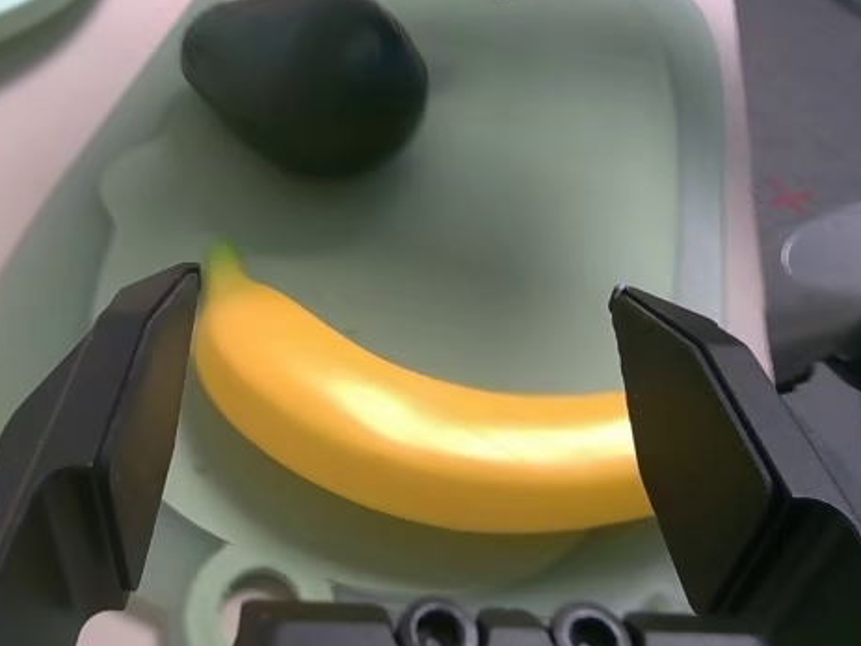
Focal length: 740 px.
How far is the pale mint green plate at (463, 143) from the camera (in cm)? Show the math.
Actual span ≈ 25.3 cm
Edges: (55, 192), (721, 113)
Span in pixels = sqrt((721 - 55)^2 + (192 - 113)^2) = 671 px
Depth = focal length * actual span / span in pixels = 740 * 25.3 / 671 = 27.9 cm
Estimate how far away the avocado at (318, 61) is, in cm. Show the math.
Actual span ≈ 6.1 cm
Edges: (241, 139), (377, 4)
Span in pixels = sqrt((377 - 241)^2 + (139 - 4)^2) = 192 px
Depth = focal length * actual span / span in pixels = 740 * 6.1 / 192 = 23.5 cm
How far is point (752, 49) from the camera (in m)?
1.652
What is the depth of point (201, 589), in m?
0.174
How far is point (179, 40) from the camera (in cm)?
29.9
